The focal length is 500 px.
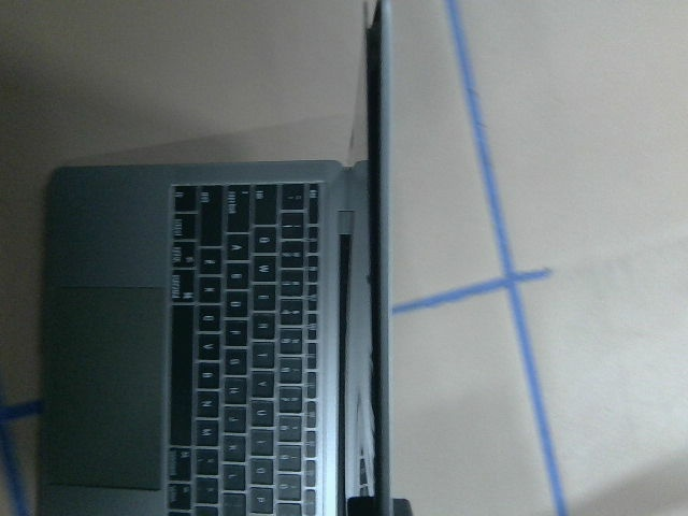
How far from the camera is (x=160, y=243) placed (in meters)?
0.325

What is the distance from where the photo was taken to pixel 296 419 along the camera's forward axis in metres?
0.313

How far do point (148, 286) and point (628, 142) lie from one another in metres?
0.419

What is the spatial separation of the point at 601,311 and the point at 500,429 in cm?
13.7

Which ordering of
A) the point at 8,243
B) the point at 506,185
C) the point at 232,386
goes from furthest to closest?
the point at 506,185, the point at 8,243, the point at 232,386

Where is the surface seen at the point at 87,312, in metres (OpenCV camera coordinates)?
(-0.170, 0.034, 0.331)

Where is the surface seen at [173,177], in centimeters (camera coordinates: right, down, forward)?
(-11.0, -5.4, 32.3)

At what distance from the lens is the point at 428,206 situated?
1.347 ft

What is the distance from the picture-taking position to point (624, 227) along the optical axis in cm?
44.4

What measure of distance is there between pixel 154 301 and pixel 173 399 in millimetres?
64

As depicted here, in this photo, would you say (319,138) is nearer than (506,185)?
Yes

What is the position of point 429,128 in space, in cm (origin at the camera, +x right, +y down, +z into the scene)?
(7.0, -10.9, 41.2)

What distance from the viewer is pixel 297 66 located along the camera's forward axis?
394 mm

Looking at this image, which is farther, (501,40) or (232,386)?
(501,40)

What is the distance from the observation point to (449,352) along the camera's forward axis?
411 mm

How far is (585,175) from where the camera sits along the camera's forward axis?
0.438 meters

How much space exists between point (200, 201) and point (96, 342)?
0.117 metres

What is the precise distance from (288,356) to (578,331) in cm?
26.6

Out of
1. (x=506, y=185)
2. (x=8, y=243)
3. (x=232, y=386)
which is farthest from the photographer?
(x=506, y=185)

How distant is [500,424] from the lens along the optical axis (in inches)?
16.46

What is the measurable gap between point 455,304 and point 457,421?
0.096m

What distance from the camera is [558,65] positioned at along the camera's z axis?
43.6 centimetres

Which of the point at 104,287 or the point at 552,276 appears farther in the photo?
the point at 552,276
